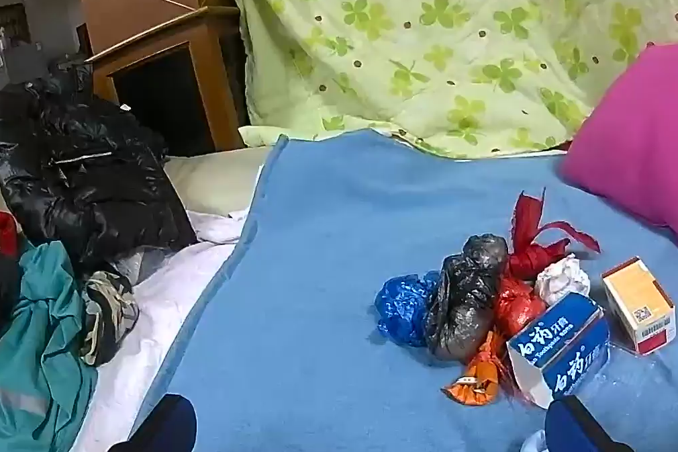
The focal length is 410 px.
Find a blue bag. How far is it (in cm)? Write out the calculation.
Pixel: (403, 307)
Edges: (396, 344), (409, 274)
Span in the image = √((409 - 396)² + (344 - 274)²) = 71 px
True span ≈ 7.0 cm
Depth = focal length × true span / span in the image = 410 × 7.0 / 71 = 40.4 cm
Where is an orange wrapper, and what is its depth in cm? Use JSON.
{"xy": [480, 377], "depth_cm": 32.6}
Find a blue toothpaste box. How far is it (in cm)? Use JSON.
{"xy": [560, 350], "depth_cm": 29.6}
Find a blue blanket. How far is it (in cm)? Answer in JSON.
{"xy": [315, 424], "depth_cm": 34.1}
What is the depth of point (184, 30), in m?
0.807
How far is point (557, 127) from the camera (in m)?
0.886
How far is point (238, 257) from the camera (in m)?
0.611
